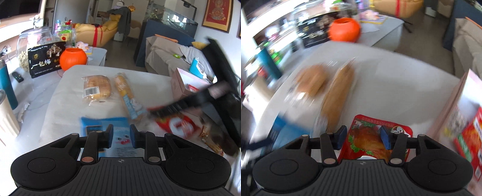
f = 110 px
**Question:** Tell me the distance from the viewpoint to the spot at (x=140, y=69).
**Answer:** 1.88 metres

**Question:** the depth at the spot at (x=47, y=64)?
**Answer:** 0.50 metres

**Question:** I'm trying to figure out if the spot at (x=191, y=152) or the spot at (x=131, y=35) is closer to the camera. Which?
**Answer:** the spot at (x=191, y=152)

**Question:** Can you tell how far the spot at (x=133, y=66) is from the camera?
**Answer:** 1.94 metres

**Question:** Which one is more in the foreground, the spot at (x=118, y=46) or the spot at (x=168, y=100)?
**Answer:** the spot at (x=168, y=100)

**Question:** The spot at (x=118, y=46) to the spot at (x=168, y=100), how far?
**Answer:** 3.05 metres

